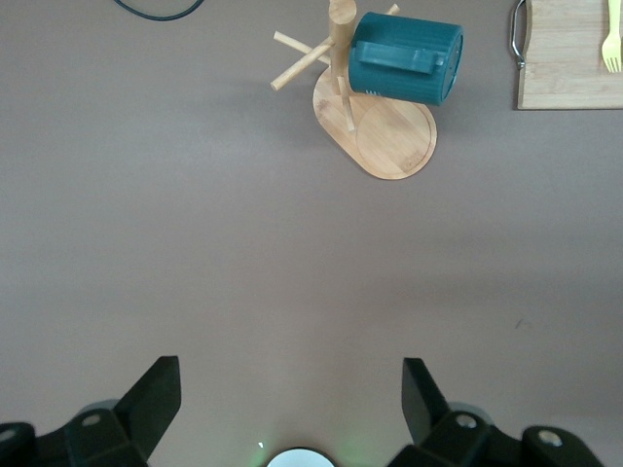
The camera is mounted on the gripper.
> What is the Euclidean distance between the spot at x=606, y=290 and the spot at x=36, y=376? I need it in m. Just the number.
1.05
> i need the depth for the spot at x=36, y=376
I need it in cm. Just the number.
72
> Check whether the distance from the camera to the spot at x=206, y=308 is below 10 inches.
No.
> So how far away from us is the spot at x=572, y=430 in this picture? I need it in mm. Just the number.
674
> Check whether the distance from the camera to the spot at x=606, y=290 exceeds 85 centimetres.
No.
